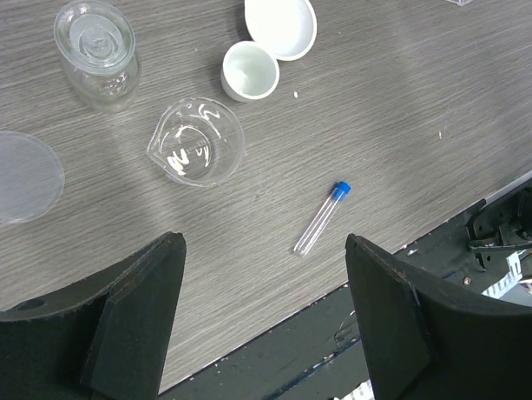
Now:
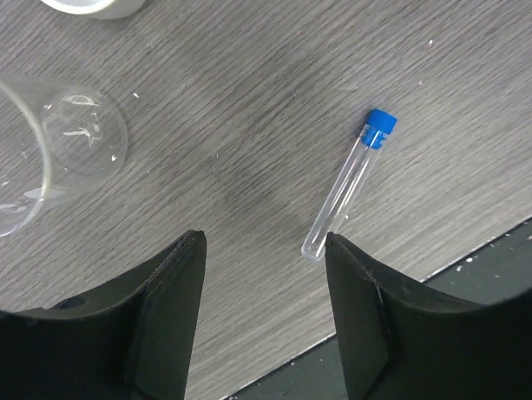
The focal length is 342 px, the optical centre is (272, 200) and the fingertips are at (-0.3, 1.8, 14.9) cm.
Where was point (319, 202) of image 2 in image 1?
[306, 224]
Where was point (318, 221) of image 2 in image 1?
[304, 235]
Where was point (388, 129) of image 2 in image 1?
[347, 191]
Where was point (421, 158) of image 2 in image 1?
[355, 211]
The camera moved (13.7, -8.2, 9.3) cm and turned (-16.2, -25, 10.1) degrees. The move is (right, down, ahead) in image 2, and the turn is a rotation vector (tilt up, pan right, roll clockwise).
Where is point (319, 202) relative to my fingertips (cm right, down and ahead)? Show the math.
Same point in image 1: (306, 224)
Lens distortion: small
Without the rotation = (306, 224) rotated by (16.2, 25, -10.1) degrees = (473, 98)
Disparity in x = 473 - 319 = 154 px
Pixels from centre = 473 - 272 = 201 px
Depth = (focal length × move right - pixels from centre × move ahead) / disparity = (342 × 13.7 - 201 × 9.3) / 154 = (4685.4 - 1869.3) / 154 = 2816.1 / 154 = 18.3 cm
Right of the camera = (x - centre x) × depth / focal length = (319 - 272) × 18.3 / 342 = 2.5 cm
Down from the camera = (y - centre y) × depth / focal length = (202 - 200) × 18.3 / 342 = 0.1 cm
From the fingertips = (right, down, depth) - fingertips = (2.5, 0.1, 18.3) - (-0.3, 1.8, 14.9) = (2.8, -1.7, 3.4) cm
Between the fingers? no
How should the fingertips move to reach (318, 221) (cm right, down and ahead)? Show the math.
Same point in image 1: (304, 235)
Lens distortion: small
Without the rotation = (304, 235) rotated by (16.2, 25, -10.1) degrees = (472, 112)
Disparity in x = 472 - 318 = 154 px
Pixels from centre = 472 - 272 = 200 px
Depth = (focal length × move right - pixels from centre × move ahead) / disparity = (342 × 13.7 - 200 × 9.3) / 154 = (4685.4 - 1860) / 154 = 2825.4 / 154 = 18.3 cm
Right of the camera = (x - centre x) × depth / focal length = (318 - 272) × 18.3 / 342 = 2.5 cm
Down from the camera = (y - centre y) × depth / focal length = (221 - 200) × 18.3 / 342 = 1.1 cm
From the fingertips = (right, down, depth) - fingertips = (2.5, 1.1, 18.3) - (-0.3, 1.8, 14.9) = (2.8, -0.7, 3.4) cm
Between the fingers? no
